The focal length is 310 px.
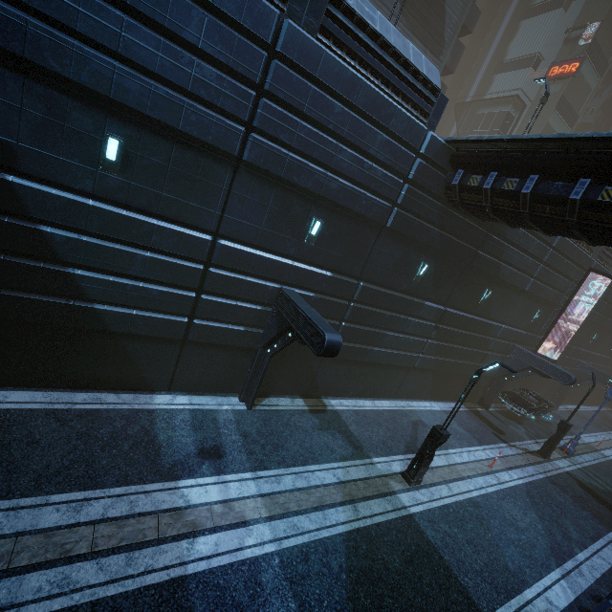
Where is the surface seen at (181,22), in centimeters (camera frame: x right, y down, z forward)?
(-286, -649, 700)

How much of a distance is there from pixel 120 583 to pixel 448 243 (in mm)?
15062

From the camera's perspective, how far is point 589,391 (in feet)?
54.8

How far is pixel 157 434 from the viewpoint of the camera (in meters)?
9.29

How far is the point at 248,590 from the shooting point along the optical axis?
6547 millimetres

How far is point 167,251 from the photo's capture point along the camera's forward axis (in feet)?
29.4

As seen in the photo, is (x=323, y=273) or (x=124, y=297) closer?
(x=124, y=297)

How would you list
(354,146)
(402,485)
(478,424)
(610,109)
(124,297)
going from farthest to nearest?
1. (610,109)
2. (478,424)
3. (402,485)
4. (354,146)
5. (124,297)

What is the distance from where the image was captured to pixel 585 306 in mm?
22906

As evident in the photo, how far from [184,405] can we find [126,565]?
4.99 meters

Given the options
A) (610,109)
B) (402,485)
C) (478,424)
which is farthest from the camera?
(610,109)

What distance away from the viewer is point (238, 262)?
9.98 m

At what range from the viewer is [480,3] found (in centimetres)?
4322

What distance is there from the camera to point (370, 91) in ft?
31.1

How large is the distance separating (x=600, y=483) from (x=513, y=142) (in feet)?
66.1

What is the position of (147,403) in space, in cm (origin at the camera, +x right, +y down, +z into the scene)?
(-532, 326, 1029)

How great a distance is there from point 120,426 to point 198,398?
280cm

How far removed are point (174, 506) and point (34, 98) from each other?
9915 millimetres

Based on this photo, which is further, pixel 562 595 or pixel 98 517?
pixel 562 595

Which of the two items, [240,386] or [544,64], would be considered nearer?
[240,386]

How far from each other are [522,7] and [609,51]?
11.5m

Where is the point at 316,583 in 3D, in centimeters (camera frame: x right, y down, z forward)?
(26, 651, 717)

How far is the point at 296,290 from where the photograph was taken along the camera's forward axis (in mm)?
11438
